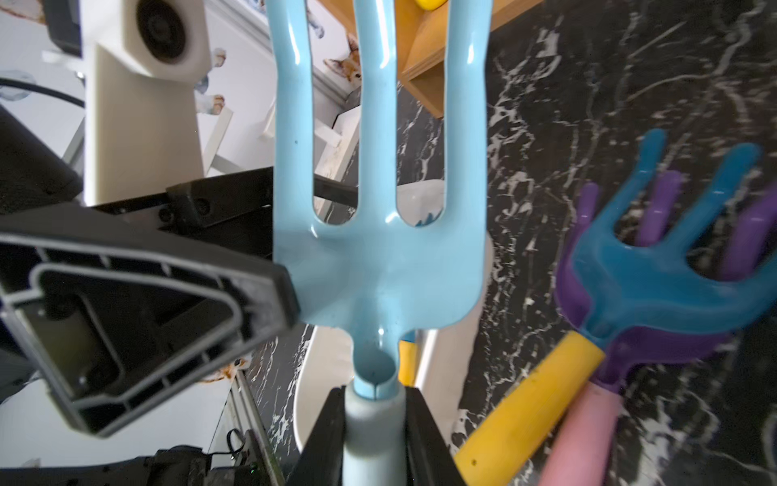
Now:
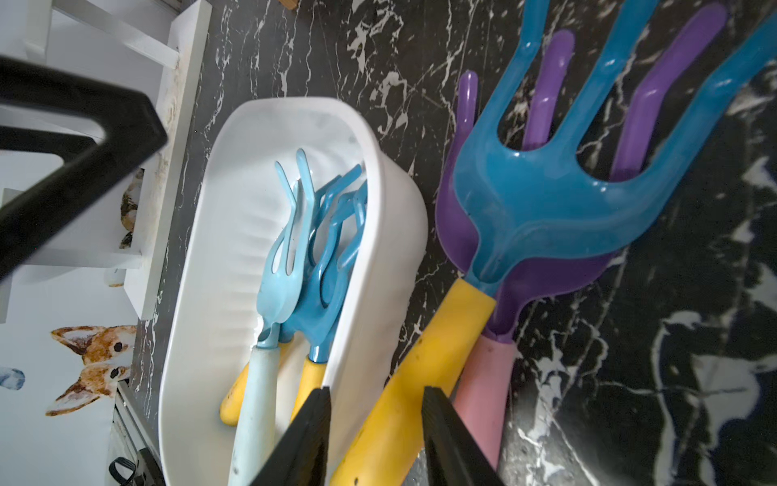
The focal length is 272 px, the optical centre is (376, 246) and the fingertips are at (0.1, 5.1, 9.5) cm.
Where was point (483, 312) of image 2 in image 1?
[593, 359]
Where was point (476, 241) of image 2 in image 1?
[589, 307]
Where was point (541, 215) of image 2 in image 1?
[650, 296]
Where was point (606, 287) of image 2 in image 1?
[717, 368]
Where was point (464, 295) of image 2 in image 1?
[575, 344]
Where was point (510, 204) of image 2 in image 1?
[622, 284]
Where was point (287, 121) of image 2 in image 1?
[422, 196]
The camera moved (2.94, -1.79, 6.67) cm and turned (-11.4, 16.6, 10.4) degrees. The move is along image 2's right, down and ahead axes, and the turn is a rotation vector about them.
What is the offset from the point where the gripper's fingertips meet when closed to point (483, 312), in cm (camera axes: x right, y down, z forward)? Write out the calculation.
Match in image 1: (593, 359)
Lens distortion: small, but non-square pixels can throw off triangulation
Estimated depth: about 10.9 cm
Right of the camera = (x - centre x) * depth / focal length = (483 - 376) * 10.9 / 272 = 4.3 cm
Down from the camera = (y - centre y) * depth / focal length = (312 - 246) * 10.9 / 272 = 2.6 cm
Offset = (right, down, depth) - fingertips = (4.3, 2.6, 10.9) - (0.1, 5.1, 9.5) = (4.2, -2.5, 1.4) cm
Would closing now pinch that exact spot? no
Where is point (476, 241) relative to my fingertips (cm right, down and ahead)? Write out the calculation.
Match in image 1: (589, 307)
Lens distortion: small, but non-square pixels can throw off triangulation
Estimated depth: about 13.1 cm
Right of the camera = (x - centre x) * depth / focal length = (476 - 376) * 13.1 / 272 = 4.8 cm
Down from the camera = (y - centre y) * depth / focal length = (241 - 246) * 13.1 / 272 = -0.2 cm
Offset = (right, down, depth) - fingertips = (4.8, -0.2, 13.1) - (0.1, 5.1, 9.5) = (4.7, -5.3, 3.6) cm
Would closing now pinch that exact spot? no
